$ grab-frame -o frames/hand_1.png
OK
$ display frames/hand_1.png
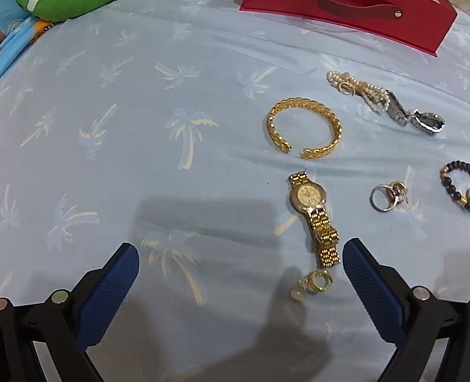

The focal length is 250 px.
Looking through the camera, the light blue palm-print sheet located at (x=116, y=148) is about 7.3 inches away.
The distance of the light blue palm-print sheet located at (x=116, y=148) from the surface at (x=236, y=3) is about 11.6 inches.
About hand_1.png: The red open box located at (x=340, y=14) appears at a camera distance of 9.7 inches.
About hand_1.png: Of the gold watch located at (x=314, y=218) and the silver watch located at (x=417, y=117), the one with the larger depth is the silver watch.
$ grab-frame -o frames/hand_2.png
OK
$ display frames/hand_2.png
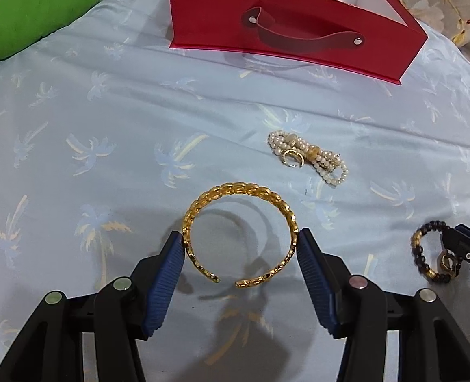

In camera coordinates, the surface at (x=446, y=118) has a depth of 10.3 inches.
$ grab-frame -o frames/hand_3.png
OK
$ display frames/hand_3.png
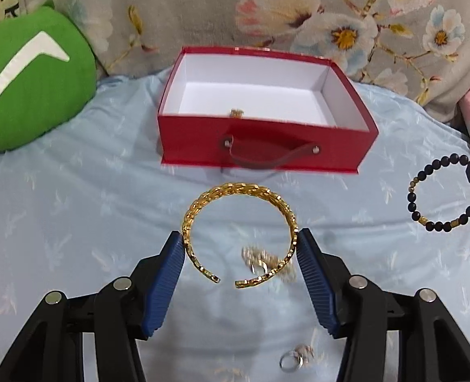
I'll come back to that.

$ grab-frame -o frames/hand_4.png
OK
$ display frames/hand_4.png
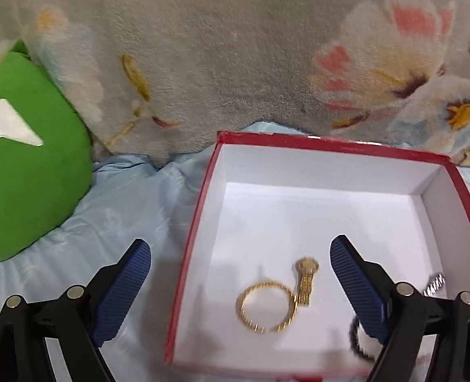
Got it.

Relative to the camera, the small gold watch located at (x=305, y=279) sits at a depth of 10.1 inches.
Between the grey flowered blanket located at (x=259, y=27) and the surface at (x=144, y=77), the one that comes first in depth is the grey flowered blanket located at (x=259, y=27).
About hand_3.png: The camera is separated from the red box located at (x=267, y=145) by 13.6 inches.
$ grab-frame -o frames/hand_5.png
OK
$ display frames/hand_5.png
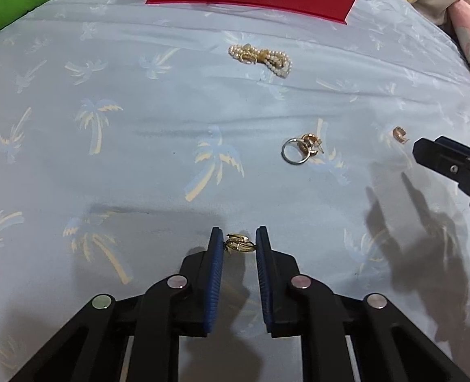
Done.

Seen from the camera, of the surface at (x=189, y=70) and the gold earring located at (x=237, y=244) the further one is the surface at (x=189, y=70).
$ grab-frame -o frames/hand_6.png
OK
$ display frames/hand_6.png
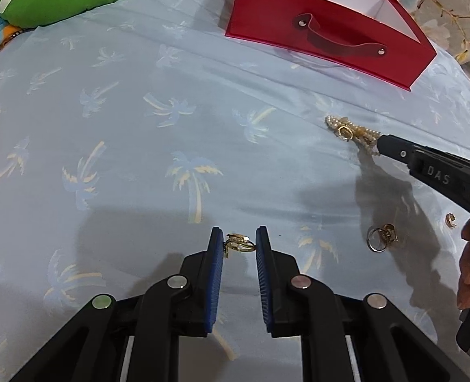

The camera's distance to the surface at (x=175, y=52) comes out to 10.2 inches.
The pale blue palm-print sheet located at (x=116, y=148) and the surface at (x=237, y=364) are 7.0 inches apart.
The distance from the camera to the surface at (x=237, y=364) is 5.0 inches.
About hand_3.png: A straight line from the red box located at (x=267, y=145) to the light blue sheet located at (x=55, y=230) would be 12.4 inches long.
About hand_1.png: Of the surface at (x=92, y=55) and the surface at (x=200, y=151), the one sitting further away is the surface at (x=92, y=55).
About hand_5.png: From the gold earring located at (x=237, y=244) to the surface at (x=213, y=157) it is 2.6 inches.
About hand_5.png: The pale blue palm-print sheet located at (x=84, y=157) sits 6.1 inches from the camera.
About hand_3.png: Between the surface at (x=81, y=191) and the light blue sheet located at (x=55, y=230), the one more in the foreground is the light blue sheet located at (x=55, y=230).
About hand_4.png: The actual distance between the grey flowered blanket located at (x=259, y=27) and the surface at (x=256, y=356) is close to 13.3 inches.
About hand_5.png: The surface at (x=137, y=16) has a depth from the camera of 9.7 inches.
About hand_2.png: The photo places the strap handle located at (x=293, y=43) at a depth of 8.9 inches.
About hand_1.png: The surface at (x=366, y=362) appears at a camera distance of 4.5 inches.
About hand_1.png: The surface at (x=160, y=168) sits 6.9 inches from the camera.
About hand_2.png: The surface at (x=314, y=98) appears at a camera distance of 9.2 inches.
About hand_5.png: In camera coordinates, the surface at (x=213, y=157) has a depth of 6.7 inches.
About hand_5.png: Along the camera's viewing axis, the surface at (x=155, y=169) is 6.3 inches out.
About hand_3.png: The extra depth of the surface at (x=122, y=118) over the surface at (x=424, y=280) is 6.4 inches.
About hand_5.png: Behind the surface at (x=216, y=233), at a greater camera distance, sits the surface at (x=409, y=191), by 2.4 inches.
